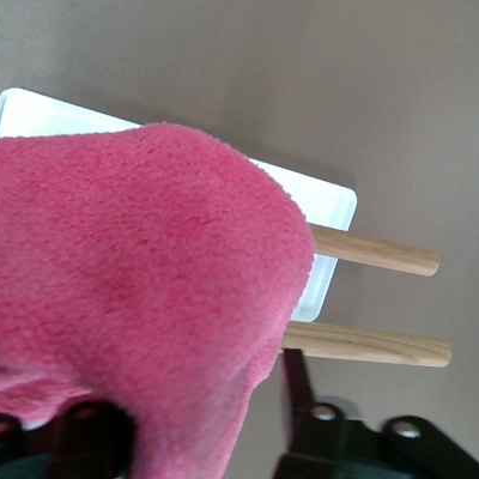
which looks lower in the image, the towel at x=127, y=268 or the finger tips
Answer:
the finger tips
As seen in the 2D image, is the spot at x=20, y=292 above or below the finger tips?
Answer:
above
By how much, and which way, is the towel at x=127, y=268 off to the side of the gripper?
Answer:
left: 18 mm
